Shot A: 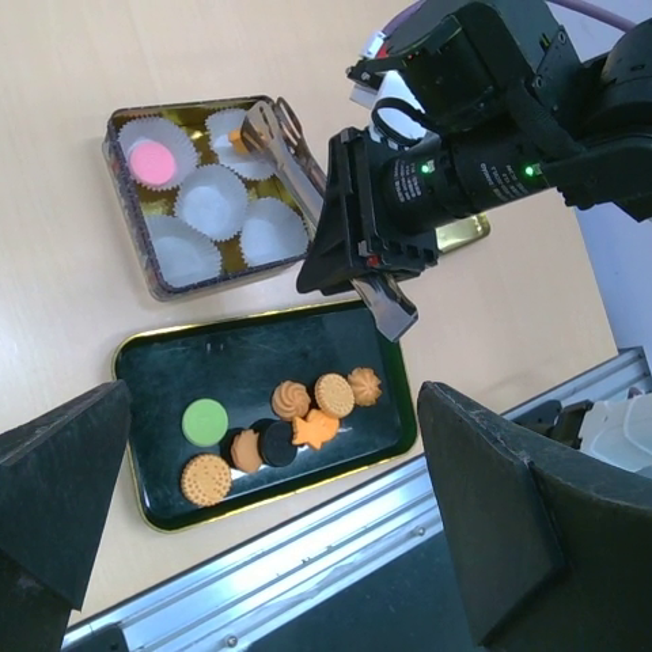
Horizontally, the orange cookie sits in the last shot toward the left.
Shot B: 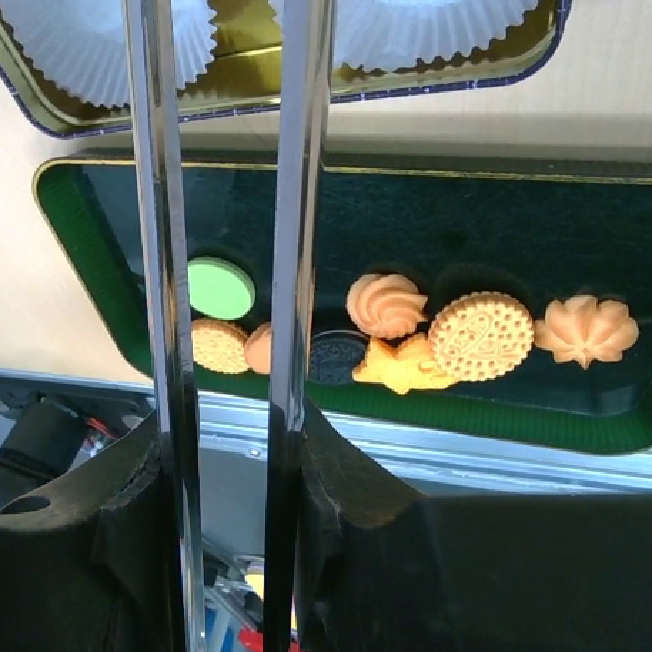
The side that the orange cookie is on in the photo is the right.
